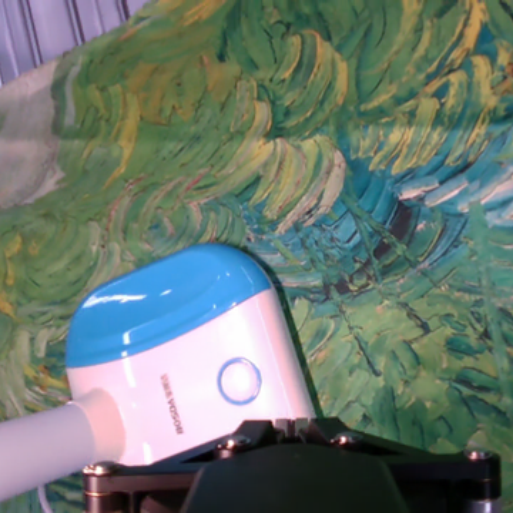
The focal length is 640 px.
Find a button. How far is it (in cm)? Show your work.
Pixel: (238, 381)
Endpoints: (225, 363), (253, 399)
Size in the image = √((253 − 225)² + (399 − 363)²) = 46 px
Actual size ≈ 2.6 cm
Depth = focal length × actual size / size in the image = 640 × 2.6 / 46 = 36.2 cm
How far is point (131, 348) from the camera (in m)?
0.39
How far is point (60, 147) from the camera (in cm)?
45.4
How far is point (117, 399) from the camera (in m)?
0.39
